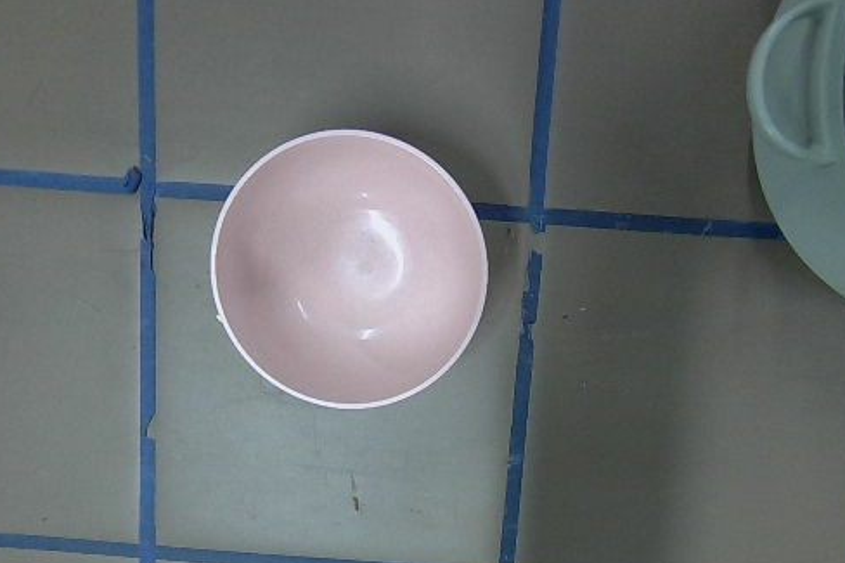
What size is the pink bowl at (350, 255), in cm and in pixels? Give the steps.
Physical size ≈ 15.1 cm
Edge pixels: (348, 130), (348, 407)
Size in the image = 407 − 130 = 277 px
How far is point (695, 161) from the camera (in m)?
0.48
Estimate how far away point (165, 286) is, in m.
0.50
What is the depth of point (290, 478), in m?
0.52
